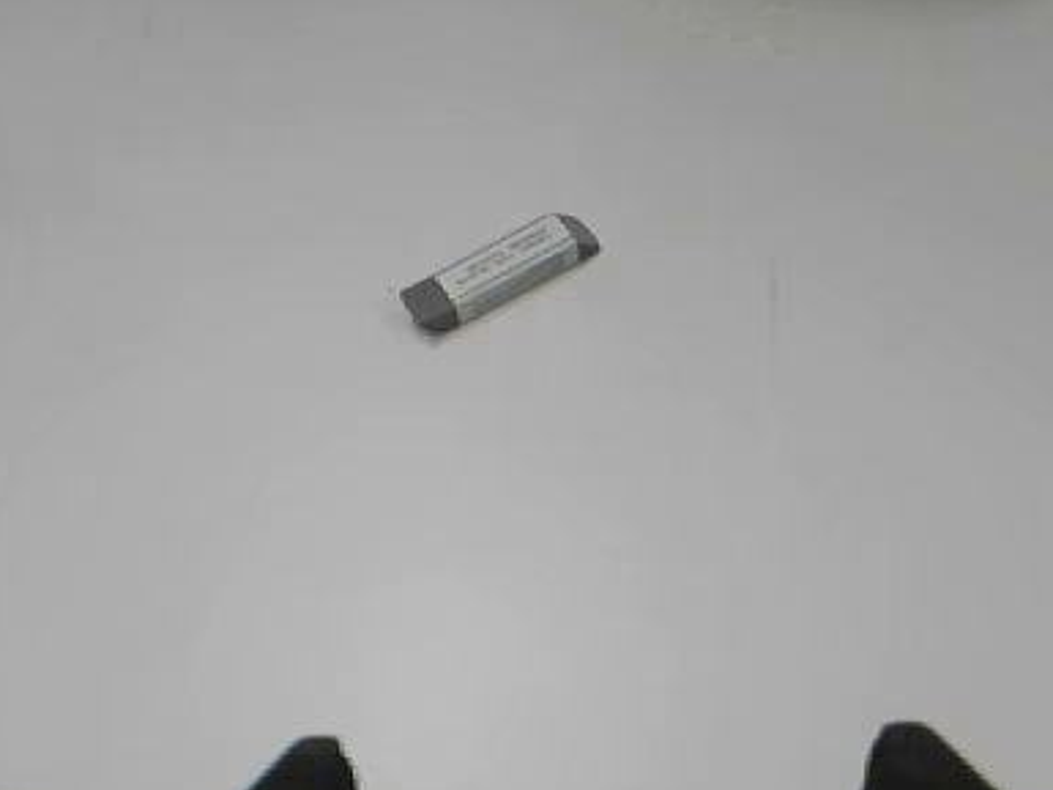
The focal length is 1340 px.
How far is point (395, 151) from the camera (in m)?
0.45
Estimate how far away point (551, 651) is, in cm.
36.1
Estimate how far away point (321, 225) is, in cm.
43.3
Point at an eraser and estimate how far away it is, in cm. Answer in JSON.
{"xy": [551, 244], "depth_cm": 41.3}
